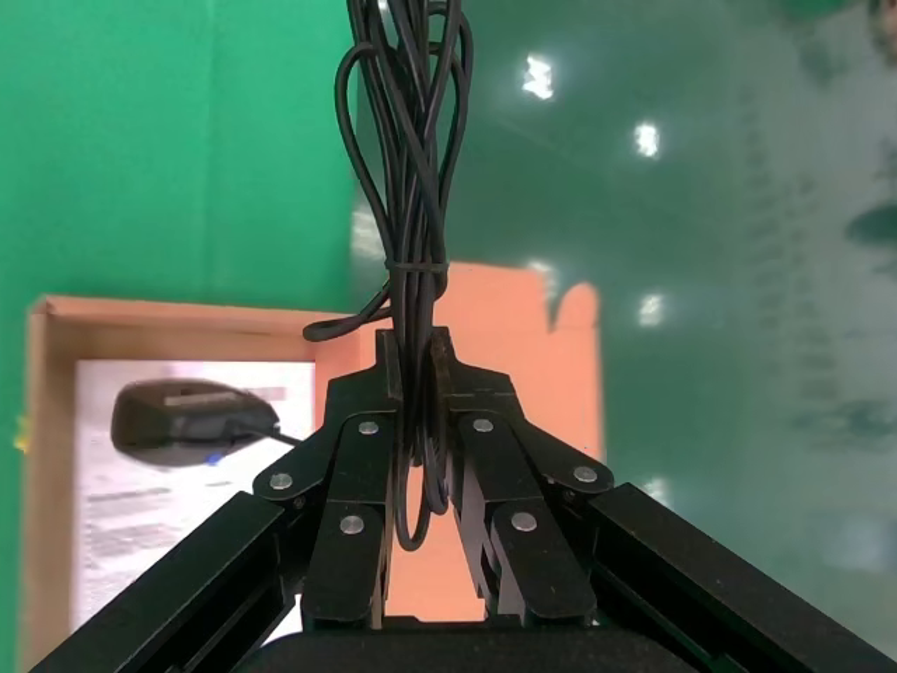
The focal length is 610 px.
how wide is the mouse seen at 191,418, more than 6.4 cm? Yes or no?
No
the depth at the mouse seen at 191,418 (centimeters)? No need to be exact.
35 cm
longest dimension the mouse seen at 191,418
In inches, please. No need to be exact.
4 in
